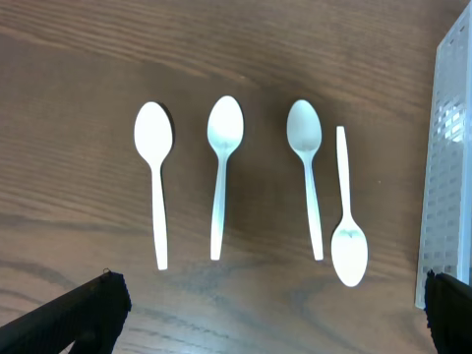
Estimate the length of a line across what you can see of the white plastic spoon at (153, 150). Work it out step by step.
True size ≈ 13.9 cm
Edge pixels: (153, 102), (153, 236)
Apparent size = 236 − 102 = 134 px
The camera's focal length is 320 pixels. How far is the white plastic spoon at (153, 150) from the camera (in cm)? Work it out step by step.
Distance from the camera = focal length × true size / apparent size = 320 × 13.9 / 134 = 33.2 cm
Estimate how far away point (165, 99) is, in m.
0.348
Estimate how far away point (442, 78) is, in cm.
36.5
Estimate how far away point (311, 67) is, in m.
0.376
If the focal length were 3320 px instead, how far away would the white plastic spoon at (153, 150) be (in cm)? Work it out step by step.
Distance from the camera = focal length × true size / apparent size = 3320 × 13.9 / 134 = 344.4 cm
